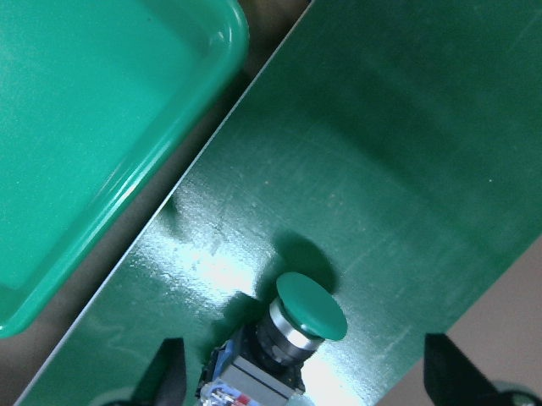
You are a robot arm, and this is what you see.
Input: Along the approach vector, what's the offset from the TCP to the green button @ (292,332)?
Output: 10 millimeters along the approach axis.
